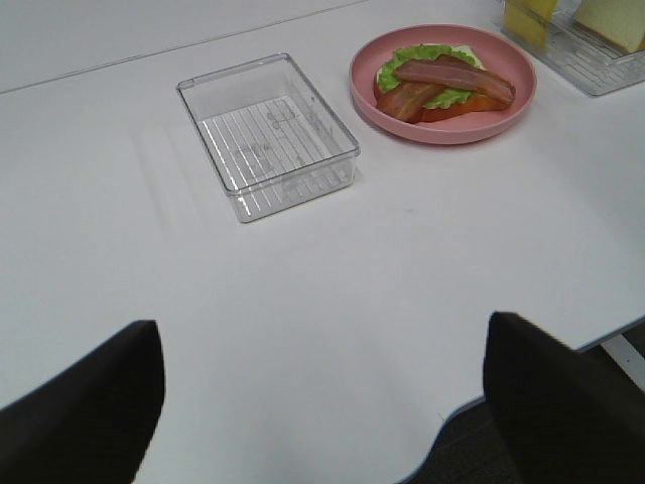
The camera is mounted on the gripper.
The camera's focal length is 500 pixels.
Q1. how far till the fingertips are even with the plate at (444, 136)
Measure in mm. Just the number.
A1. 404

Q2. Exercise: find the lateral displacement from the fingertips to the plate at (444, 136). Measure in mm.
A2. 133 right

